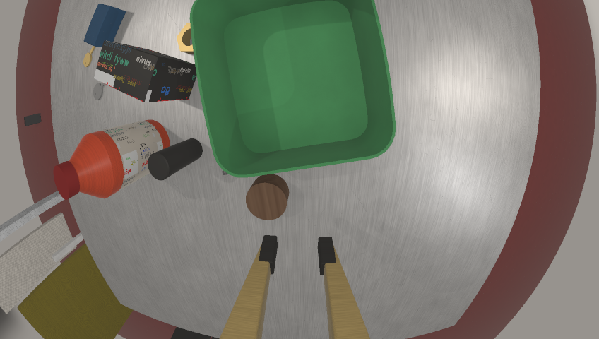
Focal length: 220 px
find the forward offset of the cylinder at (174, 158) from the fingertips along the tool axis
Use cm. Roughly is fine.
4 cm

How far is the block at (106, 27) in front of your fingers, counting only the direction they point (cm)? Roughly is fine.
9 cm

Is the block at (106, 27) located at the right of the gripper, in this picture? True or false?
false

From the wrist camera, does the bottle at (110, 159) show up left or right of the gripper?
left

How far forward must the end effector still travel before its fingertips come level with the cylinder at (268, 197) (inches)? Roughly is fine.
3 in

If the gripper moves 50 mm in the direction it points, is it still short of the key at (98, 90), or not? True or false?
true

